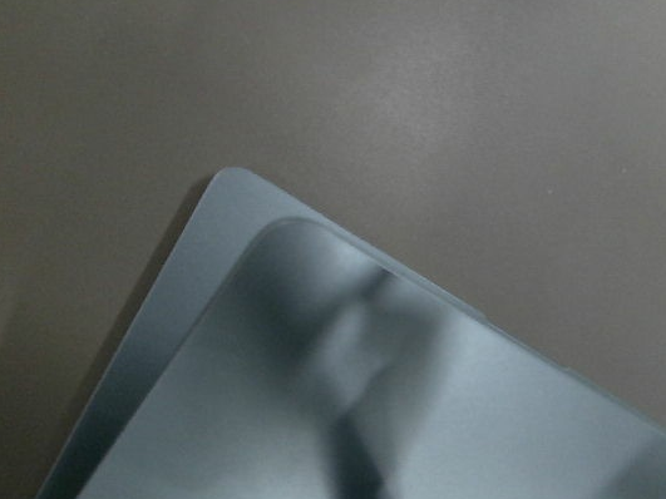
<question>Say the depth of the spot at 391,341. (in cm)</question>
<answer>Roughly 20.7 centimetres from the viewpoint.</answer>
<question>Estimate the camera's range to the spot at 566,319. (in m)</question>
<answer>Estimated at 0.250 metres.</answer>
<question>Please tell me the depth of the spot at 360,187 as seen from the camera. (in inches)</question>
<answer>Maybe 8.3 inches.</answer>
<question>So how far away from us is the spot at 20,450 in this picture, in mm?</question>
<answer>The camera is 169 millimetres from the spot at 20,450.</answer>
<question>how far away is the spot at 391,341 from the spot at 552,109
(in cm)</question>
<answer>That's roughly 12.2 centimetres.</answer>
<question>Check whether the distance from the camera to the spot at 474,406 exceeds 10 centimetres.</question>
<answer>Yes</answer>
